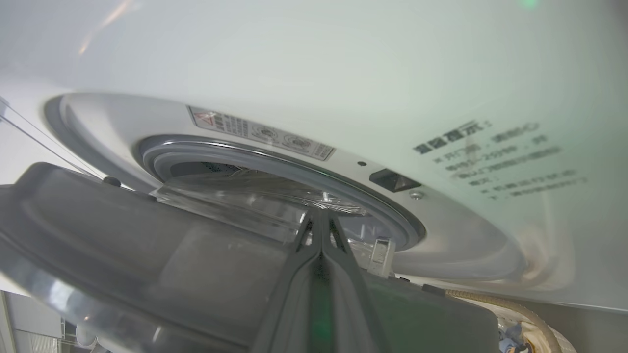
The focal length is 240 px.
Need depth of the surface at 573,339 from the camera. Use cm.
25.2 cm
